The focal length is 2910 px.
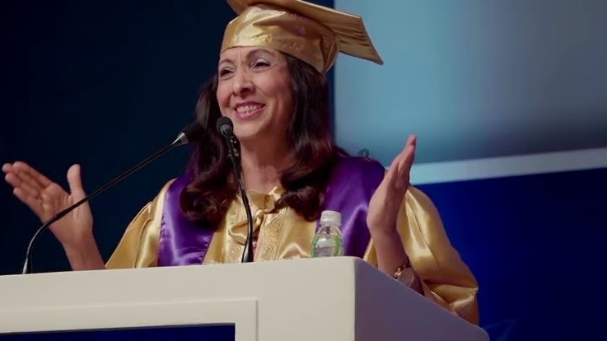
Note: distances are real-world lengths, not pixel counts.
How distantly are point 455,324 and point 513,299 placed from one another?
2.48 m

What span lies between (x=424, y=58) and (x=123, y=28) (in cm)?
125

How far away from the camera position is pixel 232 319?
3470 millimetres

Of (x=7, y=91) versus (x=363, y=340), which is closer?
(x=363, y=340)

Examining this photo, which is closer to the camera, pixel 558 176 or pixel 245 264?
pixel 245 264

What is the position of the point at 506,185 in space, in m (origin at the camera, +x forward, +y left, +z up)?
(6.88, -0.48, -0.04)

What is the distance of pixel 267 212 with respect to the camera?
597 centimetres

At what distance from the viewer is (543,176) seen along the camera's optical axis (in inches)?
267

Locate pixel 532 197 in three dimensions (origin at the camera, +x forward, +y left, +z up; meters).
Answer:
(6.81, -0.53, -0.06)

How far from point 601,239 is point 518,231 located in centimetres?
26

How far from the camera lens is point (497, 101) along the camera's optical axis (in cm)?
692

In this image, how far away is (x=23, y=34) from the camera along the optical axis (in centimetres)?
832

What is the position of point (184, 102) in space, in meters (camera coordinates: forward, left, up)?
(7.86, 0.32, 0.18)

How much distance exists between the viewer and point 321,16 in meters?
6.06

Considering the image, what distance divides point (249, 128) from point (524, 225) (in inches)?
39.0

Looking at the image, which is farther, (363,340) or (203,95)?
(203,95)

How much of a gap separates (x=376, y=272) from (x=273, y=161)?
258 cm

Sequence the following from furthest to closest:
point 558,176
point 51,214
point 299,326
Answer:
point 558,176, point 51,214, point 299,326

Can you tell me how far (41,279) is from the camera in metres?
3.64

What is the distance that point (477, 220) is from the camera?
22.7 feet

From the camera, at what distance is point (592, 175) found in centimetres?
669

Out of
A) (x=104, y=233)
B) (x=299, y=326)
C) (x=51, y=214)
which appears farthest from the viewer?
(x=104, y=233)

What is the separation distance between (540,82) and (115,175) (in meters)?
1.55
